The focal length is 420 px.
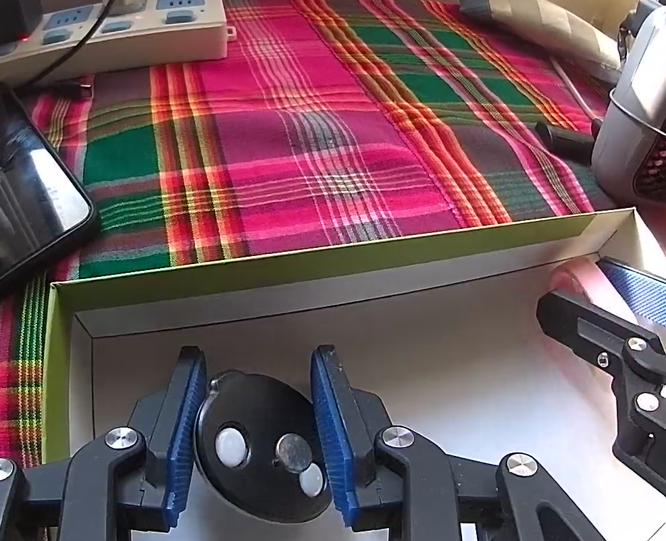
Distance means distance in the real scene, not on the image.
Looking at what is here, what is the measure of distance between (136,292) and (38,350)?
0.172 ft

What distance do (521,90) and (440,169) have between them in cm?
15.8

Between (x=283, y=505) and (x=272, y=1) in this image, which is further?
(x=272, y=1)

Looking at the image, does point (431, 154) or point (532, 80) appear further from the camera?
point (532, 80)

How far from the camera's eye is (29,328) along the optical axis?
12.0 cm

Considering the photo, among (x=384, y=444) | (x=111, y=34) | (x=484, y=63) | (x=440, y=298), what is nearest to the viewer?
(x=384, y=444)

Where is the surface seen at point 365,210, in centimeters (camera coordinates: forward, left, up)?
(17.8, -1.4, 2.6)

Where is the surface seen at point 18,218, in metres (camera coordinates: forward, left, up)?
(0.134, 0.127, 0.021)

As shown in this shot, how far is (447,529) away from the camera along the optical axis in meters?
0.057

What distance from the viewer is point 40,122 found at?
181 mm

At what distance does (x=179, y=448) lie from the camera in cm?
7.3

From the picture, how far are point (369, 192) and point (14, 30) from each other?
25.2 cm

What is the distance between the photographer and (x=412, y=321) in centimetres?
15.0

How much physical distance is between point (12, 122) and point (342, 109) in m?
0.184

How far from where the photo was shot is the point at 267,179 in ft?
0.583

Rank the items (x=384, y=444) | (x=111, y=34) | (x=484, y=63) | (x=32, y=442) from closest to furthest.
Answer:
(x=384, y=444) < (x=32, y=442) < (x=111, y=34) < (x=484, y=63)

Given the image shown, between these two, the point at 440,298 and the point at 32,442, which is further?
the point at 440,298

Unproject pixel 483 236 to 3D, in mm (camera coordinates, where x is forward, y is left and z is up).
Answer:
(137, -52, 11)

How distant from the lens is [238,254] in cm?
15.4

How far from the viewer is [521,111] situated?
0.880 feet

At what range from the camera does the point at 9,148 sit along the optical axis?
0.153m

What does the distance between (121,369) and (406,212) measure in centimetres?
13.2
